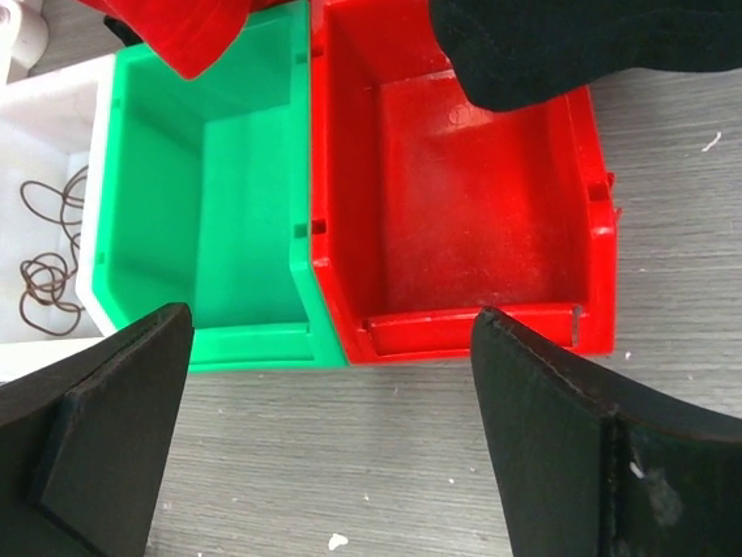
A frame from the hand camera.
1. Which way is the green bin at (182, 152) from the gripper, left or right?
left
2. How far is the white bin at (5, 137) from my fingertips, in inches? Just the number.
13.0
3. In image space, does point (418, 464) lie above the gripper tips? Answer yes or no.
No
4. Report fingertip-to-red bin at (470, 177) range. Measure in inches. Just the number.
7.3
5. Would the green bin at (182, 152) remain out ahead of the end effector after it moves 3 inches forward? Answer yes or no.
Yes
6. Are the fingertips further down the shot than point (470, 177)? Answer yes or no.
Yes
